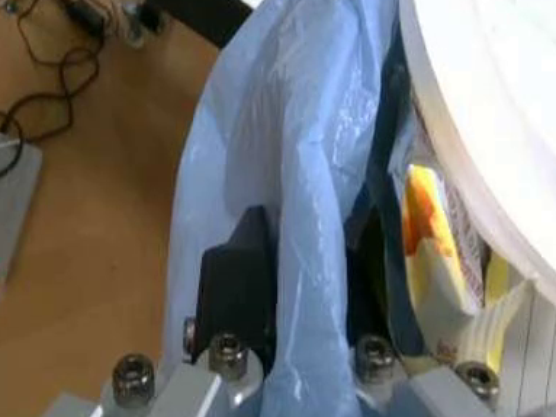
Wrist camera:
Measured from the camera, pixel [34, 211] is 999 mm away.
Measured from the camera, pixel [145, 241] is 1116 mm away.
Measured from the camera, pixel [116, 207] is 1117 mm away.
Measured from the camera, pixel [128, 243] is 1090 mm away.
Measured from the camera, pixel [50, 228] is 1000 mm away.
